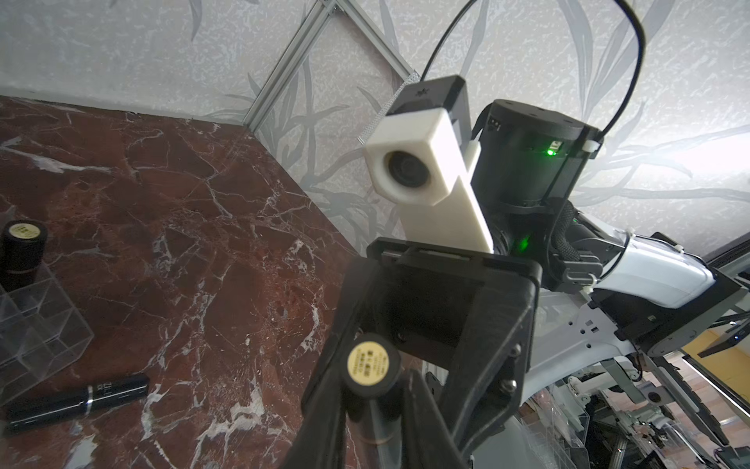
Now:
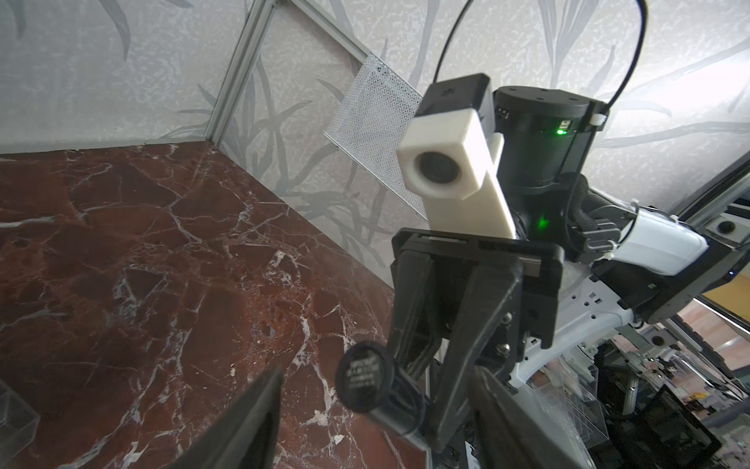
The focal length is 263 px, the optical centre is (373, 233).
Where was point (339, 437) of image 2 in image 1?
hidden
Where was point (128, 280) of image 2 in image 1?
[166, 238]
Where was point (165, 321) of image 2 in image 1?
[194, 281]
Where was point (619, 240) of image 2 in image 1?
moved
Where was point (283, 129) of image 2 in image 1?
[318, 127]
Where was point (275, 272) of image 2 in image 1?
[293, 258]
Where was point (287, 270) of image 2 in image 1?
[304, 259]
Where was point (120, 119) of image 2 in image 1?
[175, 92]
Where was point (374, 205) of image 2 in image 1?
[391, 214]
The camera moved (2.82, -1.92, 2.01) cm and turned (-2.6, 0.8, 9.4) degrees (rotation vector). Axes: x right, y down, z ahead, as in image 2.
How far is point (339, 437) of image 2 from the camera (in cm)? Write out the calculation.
In image 1: hidden, so can't triangulate
Depth: about 34.9 cm
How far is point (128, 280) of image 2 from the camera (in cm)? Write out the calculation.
In image 1: (166, 238)
Lens distortion: small
Corrected for the turn = (166, 238) rotated by (2.6, -0.8, -9.4) degrees = (163, 260)
Disparity in x = 163 - 128 = 35 px
Pixels from centre = 163 - 373 = -210 px
Depth = (focal length * move right - pixels from centre * move ahead) / disparity = (263 * 2.82 - (-210) * 2.01) / 35 = (741.66 - (-422.1)) / 35 = 1163.76 / 35 = 33.3 cm
